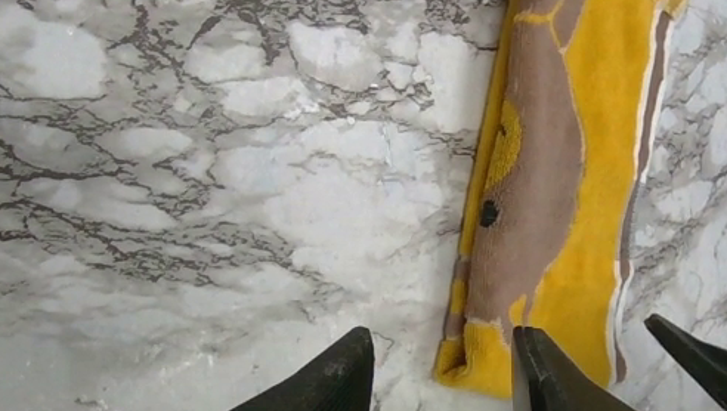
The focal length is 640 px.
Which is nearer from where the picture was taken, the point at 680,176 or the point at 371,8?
the point at 371,8

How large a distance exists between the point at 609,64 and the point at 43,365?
0.28 m

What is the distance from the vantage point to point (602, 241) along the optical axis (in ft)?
1.08

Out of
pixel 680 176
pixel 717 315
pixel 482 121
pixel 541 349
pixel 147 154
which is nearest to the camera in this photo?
pixel 541 349

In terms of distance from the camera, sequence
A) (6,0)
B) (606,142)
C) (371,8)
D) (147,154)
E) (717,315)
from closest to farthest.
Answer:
1. (6,0)
2. (147,154)
3. (371,8)
4. (606,142)
5. (717,315)

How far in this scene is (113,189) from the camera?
208 mm

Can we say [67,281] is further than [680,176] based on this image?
No

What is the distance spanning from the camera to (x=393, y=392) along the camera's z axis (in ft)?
0.90

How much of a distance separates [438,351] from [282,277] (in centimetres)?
8.7

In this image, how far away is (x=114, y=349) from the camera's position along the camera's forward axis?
0.690 ft

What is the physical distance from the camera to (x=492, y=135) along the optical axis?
0.29 meters

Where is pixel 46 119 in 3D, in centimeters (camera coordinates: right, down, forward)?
(-8.7, -2.3, 19.8)

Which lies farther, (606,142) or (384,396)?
(606,142)

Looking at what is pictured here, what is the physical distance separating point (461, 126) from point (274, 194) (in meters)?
0.10

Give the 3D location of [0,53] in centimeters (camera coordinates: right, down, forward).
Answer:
(-9.4, -3.9, 19.1)

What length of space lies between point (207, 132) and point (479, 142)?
125 mm

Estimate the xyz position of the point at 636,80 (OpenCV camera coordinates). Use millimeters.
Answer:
(149, -69, 337)

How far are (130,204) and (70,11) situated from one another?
0.185ft

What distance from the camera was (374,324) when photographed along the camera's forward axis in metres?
0.27

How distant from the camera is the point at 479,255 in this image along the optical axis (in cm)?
28.0

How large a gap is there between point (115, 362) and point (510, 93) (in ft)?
0.60

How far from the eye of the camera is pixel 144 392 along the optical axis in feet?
0.71

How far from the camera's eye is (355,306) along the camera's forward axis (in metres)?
0.26
